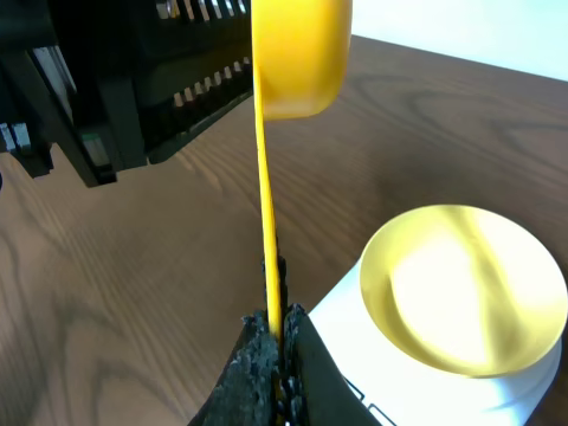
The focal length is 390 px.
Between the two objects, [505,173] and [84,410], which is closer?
[84,410]

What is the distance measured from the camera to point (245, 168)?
1.571ft

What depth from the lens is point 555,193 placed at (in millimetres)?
362

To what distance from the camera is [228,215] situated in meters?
0.436

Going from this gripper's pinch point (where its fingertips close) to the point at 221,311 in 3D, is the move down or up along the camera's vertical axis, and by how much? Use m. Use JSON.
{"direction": "down", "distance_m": 0.059}

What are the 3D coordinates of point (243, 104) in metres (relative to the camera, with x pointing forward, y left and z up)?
(0.570, 0.062, 0.162)

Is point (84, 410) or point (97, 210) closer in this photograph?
point (84, 410)

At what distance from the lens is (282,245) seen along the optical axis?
0.395 m

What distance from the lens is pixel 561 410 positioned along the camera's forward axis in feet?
0.859

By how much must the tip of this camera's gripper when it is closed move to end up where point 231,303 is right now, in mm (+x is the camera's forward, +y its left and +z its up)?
(271, 46, -52)

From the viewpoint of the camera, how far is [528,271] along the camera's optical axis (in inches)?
9.92

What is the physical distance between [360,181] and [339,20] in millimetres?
318

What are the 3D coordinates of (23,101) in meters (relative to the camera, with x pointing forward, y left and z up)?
(0.103, 0.073, 0.031)

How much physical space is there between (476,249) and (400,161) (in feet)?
0.561

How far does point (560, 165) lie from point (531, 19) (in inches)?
6.80

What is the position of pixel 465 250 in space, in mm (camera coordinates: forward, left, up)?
(284, -132, -27)

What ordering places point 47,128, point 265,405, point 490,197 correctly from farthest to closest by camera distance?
point 490,197, point 47,128, point 265,405

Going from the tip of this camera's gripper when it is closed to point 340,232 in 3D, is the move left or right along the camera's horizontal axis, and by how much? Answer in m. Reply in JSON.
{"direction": "right", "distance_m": 0.060}

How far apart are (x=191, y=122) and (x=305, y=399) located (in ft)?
0.392

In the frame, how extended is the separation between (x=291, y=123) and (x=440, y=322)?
1.070 feet

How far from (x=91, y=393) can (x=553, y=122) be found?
532mm

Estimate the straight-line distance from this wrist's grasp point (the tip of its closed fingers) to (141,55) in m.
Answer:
0.084

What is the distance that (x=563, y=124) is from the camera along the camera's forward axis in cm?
41.0

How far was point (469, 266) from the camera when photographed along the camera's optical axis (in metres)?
0.284

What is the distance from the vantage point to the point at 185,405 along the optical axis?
0.316 m

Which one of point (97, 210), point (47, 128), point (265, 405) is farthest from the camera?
point (97, 210)

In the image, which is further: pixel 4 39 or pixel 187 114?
pixel 187 114
